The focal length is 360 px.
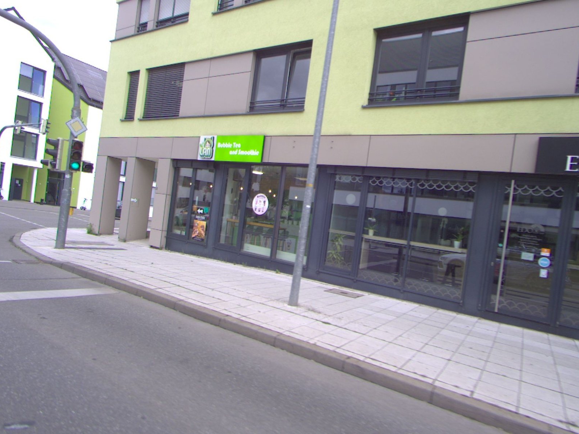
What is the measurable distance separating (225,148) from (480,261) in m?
7.84

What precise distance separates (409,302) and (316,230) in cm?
299

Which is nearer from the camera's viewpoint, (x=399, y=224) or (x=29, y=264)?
(x=29, y=264)

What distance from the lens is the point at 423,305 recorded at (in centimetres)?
776

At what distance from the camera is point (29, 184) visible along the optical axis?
1498 inches

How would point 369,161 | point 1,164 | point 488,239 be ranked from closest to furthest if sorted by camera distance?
point 488,239, point 369,161, point 1,164

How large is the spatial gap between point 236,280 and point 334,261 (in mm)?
2673

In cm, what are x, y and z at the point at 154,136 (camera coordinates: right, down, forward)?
(-498, -287, 1367)

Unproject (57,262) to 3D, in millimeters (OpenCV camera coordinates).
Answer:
(-5117, 964, 8229)

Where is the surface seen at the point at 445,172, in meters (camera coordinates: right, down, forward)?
(3.42, -0.94, 7.65)

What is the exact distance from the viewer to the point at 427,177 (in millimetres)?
7834

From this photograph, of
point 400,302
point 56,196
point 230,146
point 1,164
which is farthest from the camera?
point 56,196

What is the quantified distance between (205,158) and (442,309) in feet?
27.3

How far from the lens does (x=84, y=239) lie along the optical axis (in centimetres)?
1352

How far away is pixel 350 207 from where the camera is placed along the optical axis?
1115 cm

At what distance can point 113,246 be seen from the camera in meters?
12.6

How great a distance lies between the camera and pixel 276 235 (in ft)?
34.0

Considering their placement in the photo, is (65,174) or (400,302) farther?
(65,174)

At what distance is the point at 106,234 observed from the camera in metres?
15.6

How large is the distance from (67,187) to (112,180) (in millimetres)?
34569

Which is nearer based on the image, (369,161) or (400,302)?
(400,302)

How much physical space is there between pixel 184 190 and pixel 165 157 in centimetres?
155

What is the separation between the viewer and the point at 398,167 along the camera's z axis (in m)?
8.20
